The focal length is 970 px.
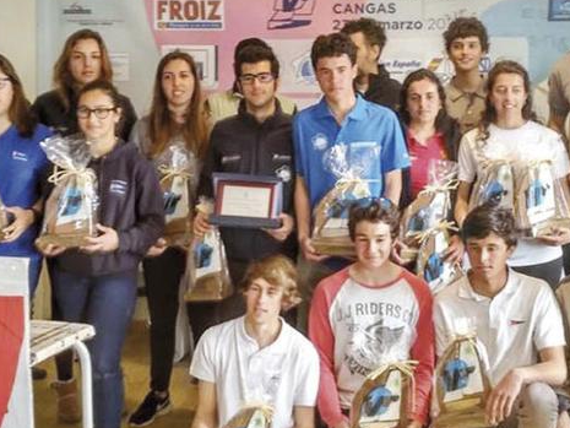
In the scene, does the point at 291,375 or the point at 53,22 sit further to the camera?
the point at 53,22

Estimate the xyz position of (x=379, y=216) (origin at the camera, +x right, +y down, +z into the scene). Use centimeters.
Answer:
(29, 1, 298)

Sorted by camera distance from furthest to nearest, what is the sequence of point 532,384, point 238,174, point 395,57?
point 395,57 > point 238,174 > point 532,384

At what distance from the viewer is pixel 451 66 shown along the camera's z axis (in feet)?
16.0

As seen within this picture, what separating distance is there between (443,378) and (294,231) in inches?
34.7

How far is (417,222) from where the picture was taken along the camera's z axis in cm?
326

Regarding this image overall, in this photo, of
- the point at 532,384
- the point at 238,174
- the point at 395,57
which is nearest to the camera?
the point at 532,384

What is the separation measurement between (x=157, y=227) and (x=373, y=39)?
4.01 feet

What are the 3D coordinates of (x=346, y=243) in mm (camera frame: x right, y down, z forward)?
(204, 98, 3230)

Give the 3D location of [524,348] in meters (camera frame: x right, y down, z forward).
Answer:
(0.72, 0.40, 2.90)

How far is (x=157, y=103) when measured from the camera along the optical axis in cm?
378

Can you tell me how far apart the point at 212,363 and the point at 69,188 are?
81 cm

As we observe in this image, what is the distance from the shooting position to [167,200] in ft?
11.9

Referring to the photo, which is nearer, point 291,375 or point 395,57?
point 291,375

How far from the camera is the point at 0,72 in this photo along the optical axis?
340cm

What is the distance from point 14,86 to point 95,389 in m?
1.09

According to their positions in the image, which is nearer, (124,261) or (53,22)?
(124,261)

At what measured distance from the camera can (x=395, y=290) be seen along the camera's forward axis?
2985 mm

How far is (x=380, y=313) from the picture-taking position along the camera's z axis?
296 cm

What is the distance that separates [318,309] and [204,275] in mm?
642

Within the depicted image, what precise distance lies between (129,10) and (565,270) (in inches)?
103

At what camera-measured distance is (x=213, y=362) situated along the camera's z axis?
2885mm

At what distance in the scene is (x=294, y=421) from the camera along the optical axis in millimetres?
2872
